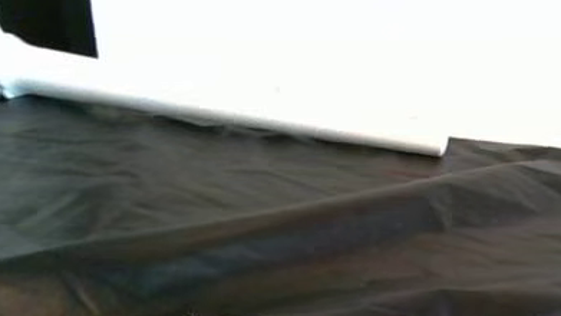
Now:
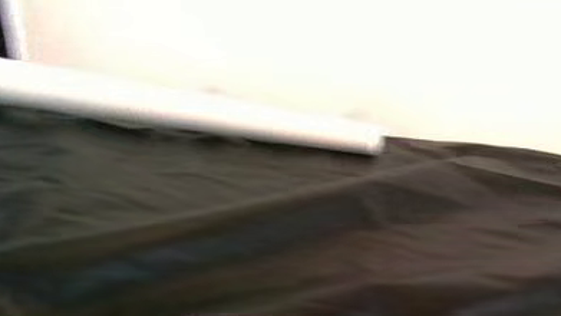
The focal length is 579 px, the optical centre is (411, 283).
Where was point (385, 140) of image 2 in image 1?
[450, 141]
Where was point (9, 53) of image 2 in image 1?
[94, 53]
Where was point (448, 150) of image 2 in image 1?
[517, 152]
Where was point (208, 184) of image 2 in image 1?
[277, 182]
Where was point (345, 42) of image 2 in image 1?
[414, 41]
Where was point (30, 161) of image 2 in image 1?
[110, 157]
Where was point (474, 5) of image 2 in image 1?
[548, 3]
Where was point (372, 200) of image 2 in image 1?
[440, 202]
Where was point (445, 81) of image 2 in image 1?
[515, 81]
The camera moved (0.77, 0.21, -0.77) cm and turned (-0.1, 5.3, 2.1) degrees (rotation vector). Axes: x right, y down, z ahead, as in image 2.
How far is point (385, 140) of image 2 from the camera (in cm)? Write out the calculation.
Match in image 1: (450, 141)
Lens distortion: small
With the camera's turn undone = (450, 141) rotated by (0.1, -5.3, -2.1) degrees = (391, 140)
Disparity in x = 391 − 385 = 6 px, too small to triangulate
Estimated depth ≈ 52.5 cm
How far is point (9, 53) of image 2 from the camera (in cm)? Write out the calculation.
Match in image 1: (94, 53)
Lens distortion: small
With the camera's turn undone = (94, 53) rotated by (0.1, -5.3, -2.1) degrees = (11, 52)
Disparity in x = 11 − 9 = 2 px, too small to triangulate
Estimated depth ≈ 53.5 cm
